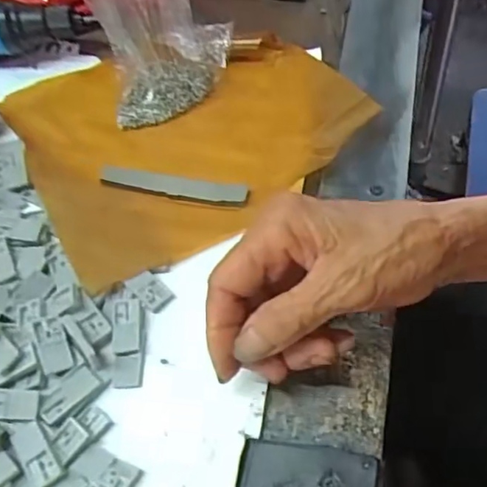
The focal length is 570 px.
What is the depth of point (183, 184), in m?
0.338
